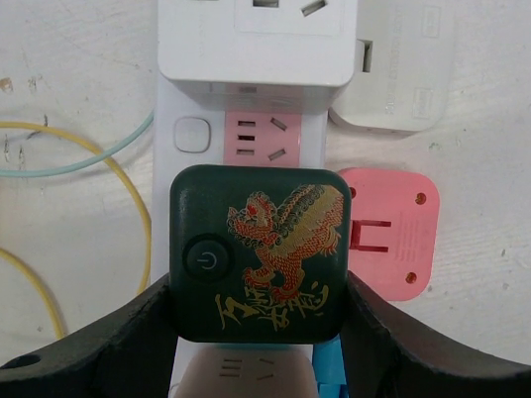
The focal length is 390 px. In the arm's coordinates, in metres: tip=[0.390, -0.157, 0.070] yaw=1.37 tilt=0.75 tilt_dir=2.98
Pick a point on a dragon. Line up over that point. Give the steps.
Dragon: at (293, 232)
Spot straight below the gripper: (262, 276)
Offset right in the image ≈ 0.012 m
Offset up in the image ≈ 0.022 m
Image right, in the arm's axes = (cos(yaw), sin(yaw)) = (cos(1.37), sin(1.37)) = (0.199, 0.980)
Image up, in the arm's axes = (-sin(yaw), cos(yaw)) = (-0.980, 0.199)
Move = offset right × image right + offset up × image up = 0.012 × (0.199, 0.980) + 0.022 × (-0.980, 0.199) = (-0.019, 0.016) m
New position = tip + move = (0.390, -0.157) + (-0.019, 0.016) = (0.371, -0.141) m
Distance to move = √((-0.019)² + 0.016²) = 0.025 m
Lined up to begin with (within 0.02 m)? 0.025 ≥ 0.02, so no
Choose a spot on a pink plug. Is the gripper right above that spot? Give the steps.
Pink plug: at (394, 204)
Spot straight below the gripper: (262, 276)
Offset right in the image ≈ 0.060 m
Offset up in the image ≈ 0.026 m
Image right, in the arm's axes = (cos(yaw), sin(yaw)) = (cos(1.37), sin(1.37)) = (0.199, 0.980)
Image up, in the arm's axes = (-sin(yaw), cos(yaw)) = (-0.980, 0.199)
Move = offset right × image right + offset up × image up = 0.060 × (0.199, 0.980) + 0.026 × (-0.980, 0.199) = (-0.014, 0.064) m
New position = tip + move = (0.390, -0.157) + (-0.014, 0.064) = (0.376, -0.093) m
Distance to move = √((-0.014)² + 0.064²) = 0.066 m
Lined up (within 0.02 m)? 0.066 ≥ 0.02, so no
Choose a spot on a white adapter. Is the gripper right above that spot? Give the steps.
White adapter: at (397, 91)
Spot straight below the gripper: (262, 276)
Offset right in the image ≈ 0.062 m
Offset up in the image ≈ 0.080 m
Image right, in the arm's axes = (cos(yaw), sin(yaw)) = (cos(1.37), sin(1.37)) = (0.199, 0.980)
Image up, in the arm's axes = (-sin(yaw), cos(yaw)) = (-0.980, 0.199)
Move = offset right × image right + offset up × image up = 0.062 × (0.199, 0.980) + 0.080 × (-0.980, 0.199) = (-0.066, 0.077) m
New position = tip + move = (0.390, -0.157) + (-0.066, 0.077) = (0.324, -0.080) m
Distance to move = √((-0.066)² + 0.077²) = 0.101 m
Lined up (within 0.02 m)? 0.101 ≥ 0.02, so no
